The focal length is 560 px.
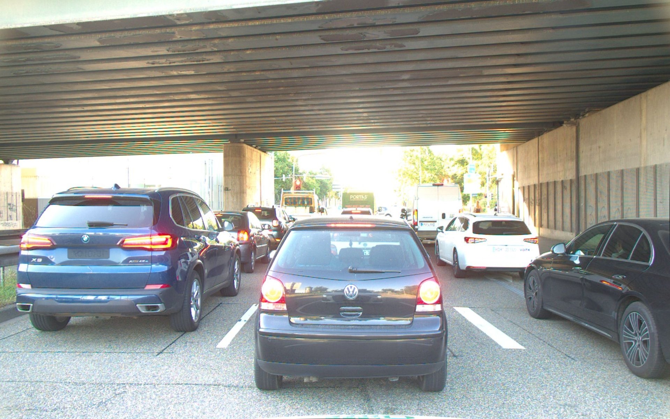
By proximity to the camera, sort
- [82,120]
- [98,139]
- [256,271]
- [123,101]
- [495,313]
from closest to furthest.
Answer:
[495,313] < [256,271] < [123,101] < [82,120] < [98,139]

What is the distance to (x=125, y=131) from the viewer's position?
1068 inches

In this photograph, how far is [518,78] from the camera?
1650 cm

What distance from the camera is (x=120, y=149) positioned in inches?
1406

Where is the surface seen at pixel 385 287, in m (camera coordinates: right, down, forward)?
(0.35, 0.60, 4.36)

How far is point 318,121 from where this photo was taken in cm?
2498

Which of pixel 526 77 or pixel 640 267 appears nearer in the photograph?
pixel 640 267

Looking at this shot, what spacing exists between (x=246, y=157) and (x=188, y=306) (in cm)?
2450

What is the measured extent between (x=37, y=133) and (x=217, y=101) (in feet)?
42.3

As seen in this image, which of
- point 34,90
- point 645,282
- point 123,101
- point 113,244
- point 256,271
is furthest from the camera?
point 123,101

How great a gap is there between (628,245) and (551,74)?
11097 millimetres

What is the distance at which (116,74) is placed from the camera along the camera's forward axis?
1547cm

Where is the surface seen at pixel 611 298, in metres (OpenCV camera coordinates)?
(2.90, 0.94, 6.05)

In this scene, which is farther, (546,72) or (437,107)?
(437,107)

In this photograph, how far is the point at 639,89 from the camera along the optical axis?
18.5 m

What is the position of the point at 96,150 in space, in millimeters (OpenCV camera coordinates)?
(-15596, -3386, 36047)

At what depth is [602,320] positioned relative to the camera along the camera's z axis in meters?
6.35

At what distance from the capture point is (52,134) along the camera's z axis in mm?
27789

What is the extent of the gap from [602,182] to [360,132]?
13174 millimetres

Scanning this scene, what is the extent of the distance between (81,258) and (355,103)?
602 inches

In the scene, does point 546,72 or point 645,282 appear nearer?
point 645,282

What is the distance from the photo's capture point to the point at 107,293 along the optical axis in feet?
20.1

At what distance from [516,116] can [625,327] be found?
19.6 meters
